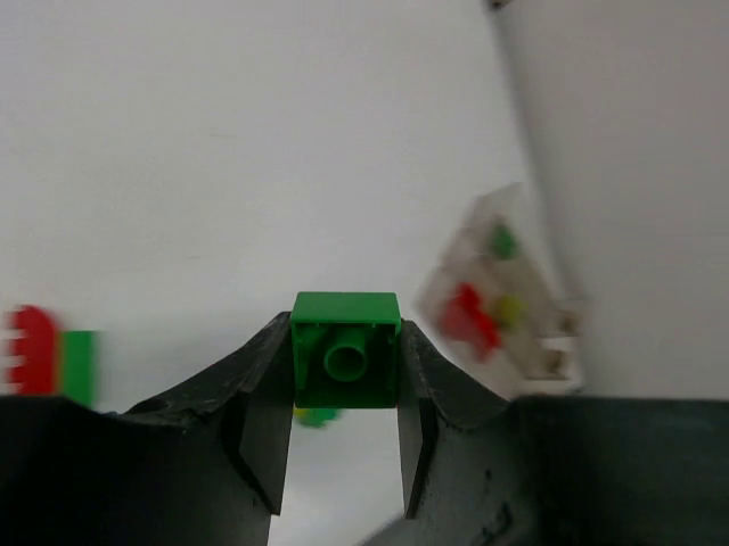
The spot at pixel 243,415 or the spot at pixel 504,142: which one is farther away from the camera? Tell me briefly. Farther: the spot at pixel 504,142
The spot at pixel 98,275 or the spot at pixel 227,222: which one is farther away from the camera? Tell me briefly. Farther: the spot at pixel 227,222
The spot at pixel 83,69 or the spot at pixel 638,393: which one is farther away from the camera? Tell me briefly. Farther: the spot at pixel 638,393
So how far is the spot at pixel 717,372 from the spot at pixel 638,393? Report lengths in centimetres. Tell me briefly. approx 11.7 cm
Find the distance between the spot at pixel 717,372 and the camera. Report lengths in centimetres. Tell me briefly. Maybe 64.9 cm.
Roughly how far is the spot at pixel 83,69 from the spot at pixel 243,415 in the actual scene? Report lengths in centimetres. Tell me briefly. 35.3 cm
